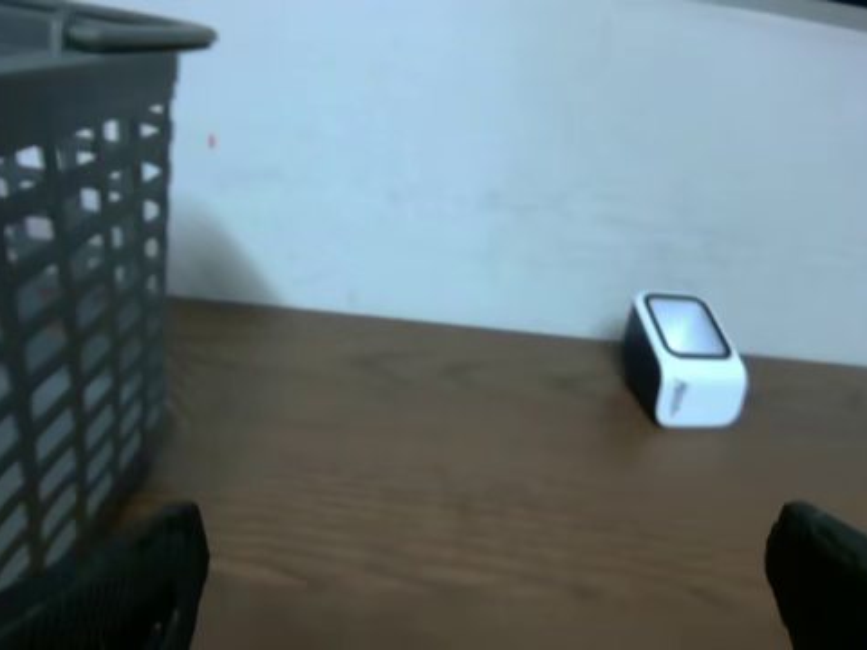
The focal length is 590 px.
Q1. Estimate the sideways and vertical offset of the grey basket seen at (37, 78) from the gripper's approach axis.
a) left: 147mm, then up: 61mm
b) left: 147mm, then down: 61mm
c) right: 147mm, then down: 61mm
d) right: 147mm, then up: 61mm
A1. a

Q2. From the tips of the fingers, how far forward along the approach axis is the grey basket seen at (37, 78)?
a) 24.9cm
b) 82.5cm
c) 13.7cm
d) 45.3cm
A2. c

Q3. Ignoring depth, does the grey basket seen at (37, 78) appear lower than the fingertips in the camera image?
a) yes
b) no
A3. b

